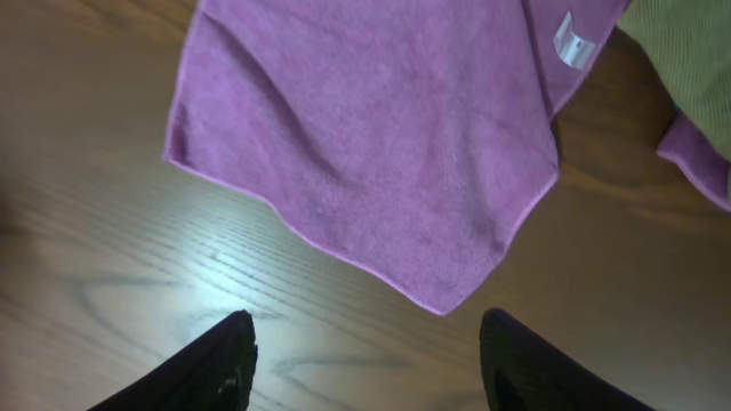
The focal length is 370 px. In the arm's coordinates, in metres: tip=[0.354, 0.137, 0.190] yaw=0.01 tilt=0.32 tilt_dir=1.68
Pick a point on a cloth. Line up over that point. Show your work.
Cloth: at (363, 110)
Where the gripper would land: (371, 219)
Error right in the picture ≈ -0.006 m
Error up in the picture ≈ 0.085 m
Picture right, in the arm's axes = (cos(yaw), sin(yaw)) = (cos(0.01), sin(0.01)) = (1.000, 0.010)
Picture up, in the arm's axes = (-sin(yaw), cos(yaw)) = (-0.010, 1.000)
Move = error right * picture right + error up * picture up = -0.006 * (1.000, 0.010) + 0.085 * (-0.010, 1.000) = (-0.007, 0.085) m
Target = tip + move = (0.354, 0.137) + (-0.007, 0.085) = (0.347, 0.222) m
Distance to move = sqrt((-0.007)^2 + 0.085^2) = 0.085 m
Lined up before the move (within 0.02 m)? 0.085 >= 0.02, so no
